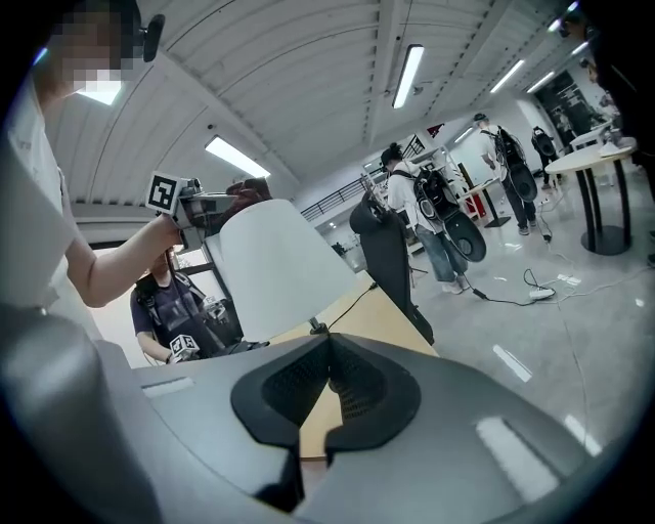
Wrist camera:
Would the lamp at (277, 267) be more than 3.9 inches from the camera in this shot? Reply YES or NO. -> YES
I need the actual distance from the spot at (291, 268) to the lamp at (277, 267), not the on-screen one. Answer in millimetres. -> Roughly 16 millimetres
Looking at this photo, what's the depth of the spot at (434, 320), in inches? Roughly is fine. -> Roughly 48 inches
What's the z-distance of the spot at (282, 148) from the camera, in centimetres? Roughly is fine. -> Roughly 226 centimetres
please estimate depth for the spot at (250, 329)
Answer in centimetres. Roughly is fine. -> Roughly 18 centimetres
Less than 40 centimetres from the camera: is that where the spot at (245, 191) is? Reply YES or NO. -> YES
